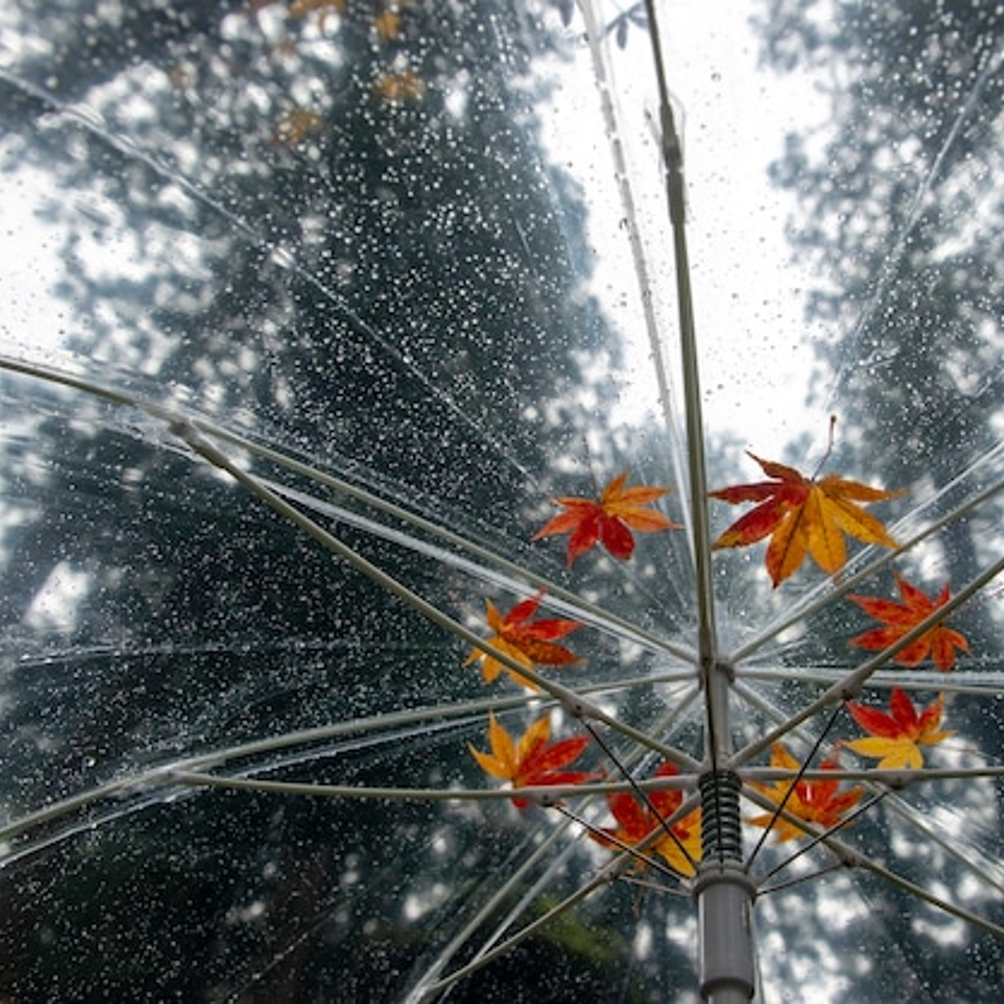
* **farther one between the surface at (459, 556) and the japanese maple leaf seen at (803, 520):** surface at (459, 556)
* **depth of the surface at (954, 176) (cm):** 38.5
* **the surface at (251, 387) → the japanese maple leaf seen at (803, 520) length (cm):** 21.7
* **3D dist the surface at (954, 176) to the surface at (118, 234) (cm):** 28.5
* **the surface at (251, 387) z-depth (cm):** 42.5
